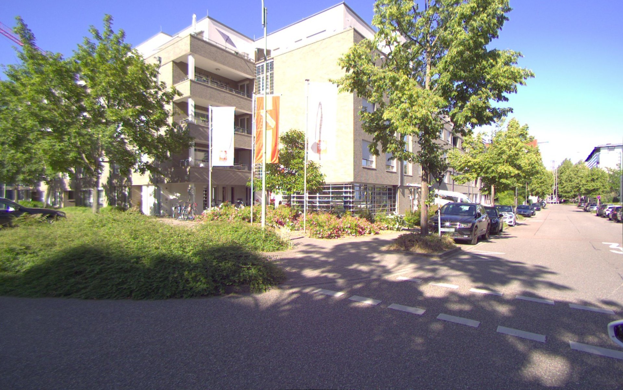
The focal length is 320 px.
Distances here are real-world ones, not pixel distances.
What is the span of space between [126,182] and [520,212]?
128 ft

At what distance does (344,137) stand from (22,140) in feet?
58.2

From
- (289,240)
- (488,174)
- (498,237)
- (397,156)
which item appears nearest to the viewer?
(289,240)

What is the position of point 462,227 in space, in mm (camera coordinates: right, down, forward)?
(5720, 1106, 12328)

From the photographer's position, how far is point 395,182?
2744cm

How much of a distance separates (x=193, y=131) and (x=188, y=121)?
716 mm

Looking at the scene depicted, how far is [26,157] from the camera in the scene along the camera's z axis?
81.0ft

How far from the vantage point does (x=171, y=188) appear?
25.1 m

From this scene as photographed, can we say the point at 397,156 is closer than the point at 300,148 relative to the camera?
Yes

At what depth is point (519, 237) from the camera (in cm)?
1453

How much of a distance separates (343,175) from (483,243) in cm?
1086

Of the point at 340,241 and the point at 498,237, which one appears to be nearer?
the point at 340,241

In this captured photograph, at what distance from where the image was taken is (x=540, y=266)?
7726 mm

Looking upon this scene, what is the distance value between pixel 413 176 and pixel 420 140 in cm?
2064

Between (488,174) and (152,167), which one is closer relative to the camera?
(152,167)

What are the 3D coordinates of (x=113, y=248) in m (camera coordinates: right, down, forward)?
(-3.65, 0.89, 5.83)

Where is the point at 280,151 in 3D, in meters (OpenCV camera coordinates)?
(-1.64, -2.17, 15.88)

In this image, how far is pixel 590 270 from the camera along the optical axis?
24.2 ft

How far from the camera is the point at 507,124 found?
2108cm

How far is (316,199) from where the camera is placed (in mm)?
23546

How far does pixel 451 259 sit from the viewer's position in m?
8.54

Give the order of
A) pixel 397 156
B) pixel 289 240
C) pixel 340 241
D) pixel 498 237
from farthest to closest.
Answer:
pixel 498 237 → pixel 397 156 → pixel 340 241 → pixel 289 240

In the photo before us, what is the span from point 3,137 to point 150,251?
15608 mm
